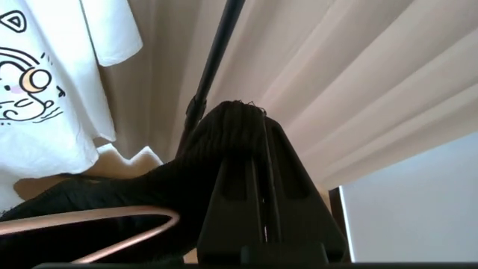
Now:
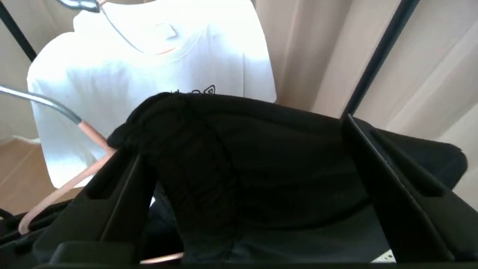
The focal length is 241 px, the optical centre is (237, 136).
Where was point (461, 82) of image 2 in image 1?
[338, 42]
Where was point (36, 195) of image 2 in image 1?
out of view
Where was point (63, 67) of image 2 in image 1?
out of view
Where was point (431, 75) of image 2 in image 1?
[314, 30]
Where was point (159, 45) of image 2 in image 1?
out of view
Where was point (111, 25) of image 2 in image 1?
out of view
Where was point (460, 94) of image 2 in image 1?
[337, 55]
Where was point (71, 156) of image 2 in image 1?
out of view
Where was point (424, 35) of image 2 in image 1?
out of view
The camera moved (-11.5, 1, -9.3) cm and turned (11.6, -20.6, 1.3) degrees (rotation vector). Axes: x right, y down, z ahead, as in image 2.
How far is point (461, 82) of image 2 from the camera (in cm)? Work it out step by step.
Match in image 1: (338, 42)
Lens distortion: too large to triangulate
Depth ≈ 54.3 cm
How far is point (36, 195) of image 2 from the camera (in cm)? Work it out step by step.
Match in image 1: out of view, so can't triangulate
Depth ≈ 130.5 cm
